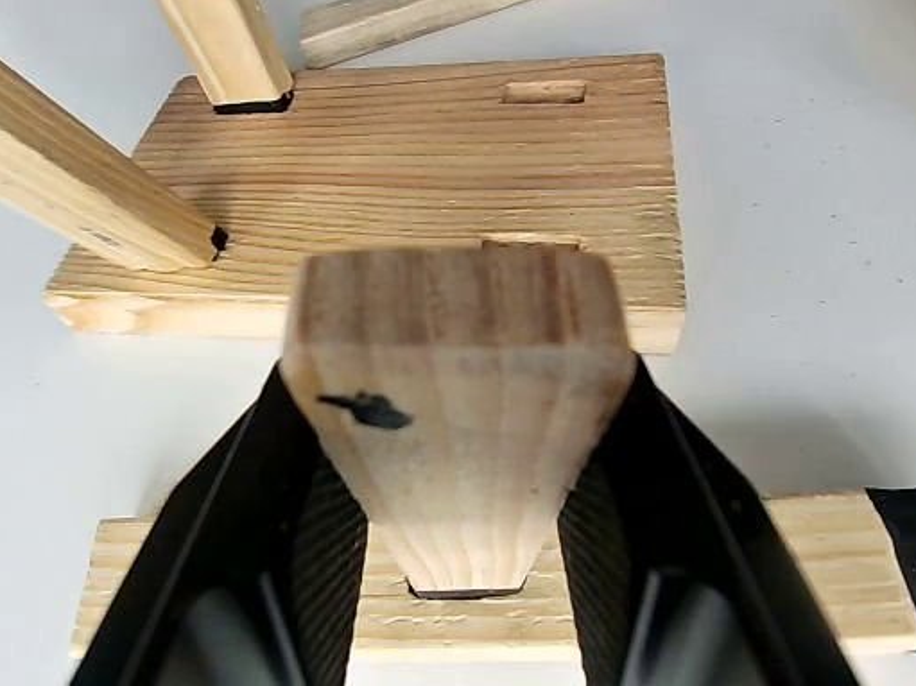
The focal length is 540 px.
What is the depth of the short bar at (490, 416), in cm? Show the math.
True span ≈ 3.4 cm
Edge pixels: (308, 421), (615, 414)
Span in pixels = √((615 - 308)² + (421 - 414)²) = 307 px
Depth = focal length · true span / span in pixels = 540 · 3.4 / 307 = 6.0 cm
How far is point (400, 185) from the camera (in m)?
0.212
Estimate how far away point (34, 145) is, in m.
0.145
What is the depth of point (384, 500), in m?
0.073
